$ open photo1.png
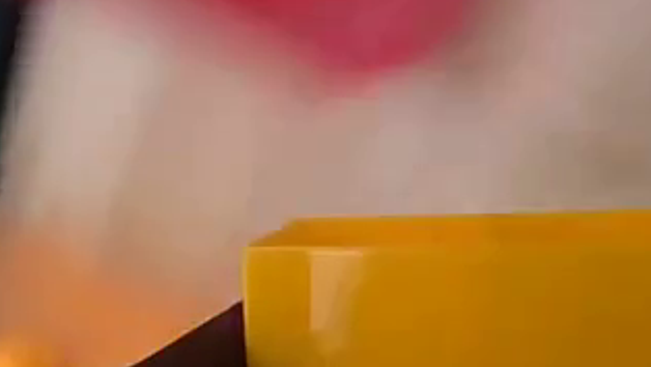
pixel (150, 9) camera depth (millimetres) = 278
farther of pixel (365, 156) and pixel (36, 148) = pixel (36, 148)
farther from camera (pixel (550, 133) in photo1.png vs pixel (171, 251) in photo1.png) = pixel (171, 251) in photo1.png
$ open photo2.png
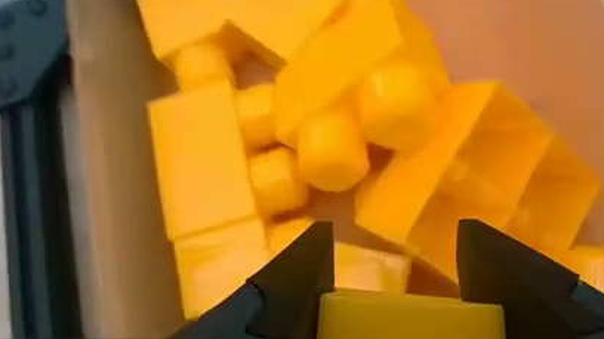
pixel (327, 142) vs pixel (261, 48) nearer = pixel (327, 142)
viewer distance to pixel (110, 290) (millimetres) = 168
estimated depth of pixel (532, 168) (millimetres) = 159
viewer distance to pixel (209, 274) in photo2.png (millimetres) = 184
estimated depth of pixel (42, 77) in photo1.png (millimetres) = 306
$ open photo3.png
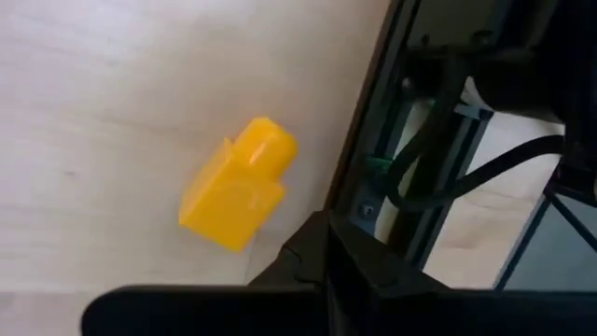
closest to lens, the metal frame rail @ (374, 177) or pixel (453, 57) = pixel (453, 57)
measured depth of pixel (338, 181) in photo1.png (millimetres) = 254
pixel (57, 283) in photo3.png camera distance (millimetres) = 149
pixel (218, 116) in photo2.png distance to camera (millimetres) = 203
